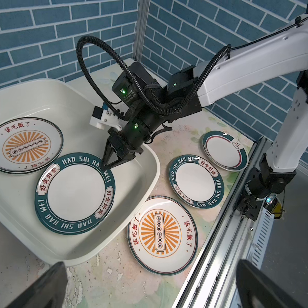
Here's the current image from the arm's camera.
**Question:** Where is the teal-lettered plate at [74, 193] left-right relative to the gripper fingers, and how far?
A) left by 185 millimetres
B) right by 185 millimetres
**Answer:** A

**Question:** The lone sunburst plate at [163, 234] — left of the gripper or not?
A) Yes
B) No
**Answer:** B

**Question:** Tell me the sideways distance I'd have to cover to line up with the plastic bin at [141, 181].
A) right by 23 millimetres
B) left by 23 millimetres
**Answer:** B

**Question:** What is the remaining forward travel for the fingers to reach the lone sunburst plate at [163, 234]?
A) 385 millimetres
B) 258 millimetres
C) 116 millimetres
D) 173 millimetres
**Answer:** B

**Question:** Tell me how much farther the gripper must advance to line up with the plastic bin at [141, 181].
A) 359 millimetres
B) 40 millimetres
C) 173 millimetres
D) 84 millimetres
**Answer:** A

